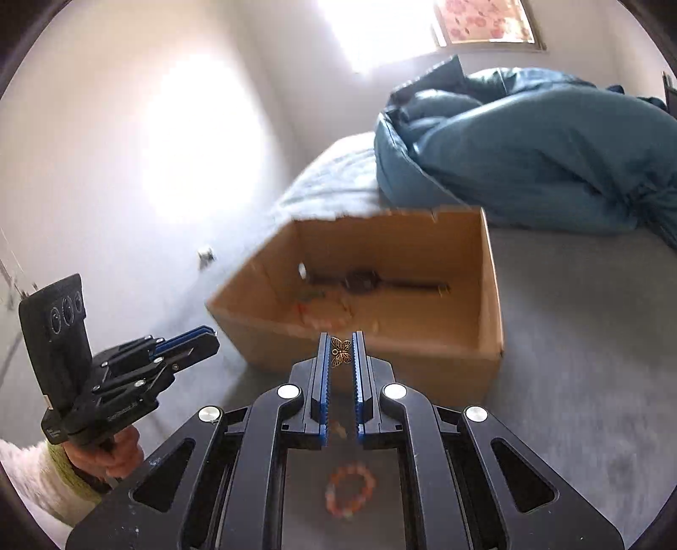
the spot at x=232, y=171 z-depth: 4.9 ft
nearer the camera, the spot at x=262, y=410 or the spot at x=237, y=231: the spot at x=262, y=410
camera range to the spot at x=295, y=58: 4.7 ft
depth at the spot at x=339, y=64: 4.6 ft
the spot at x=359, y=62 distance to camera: 4.5 ft
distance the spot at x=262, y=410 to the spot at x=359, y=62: 6.7 ft
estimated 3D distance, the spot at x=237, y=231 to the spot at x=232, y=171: 1.3 ft
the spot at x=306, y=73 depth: 5.0 ft
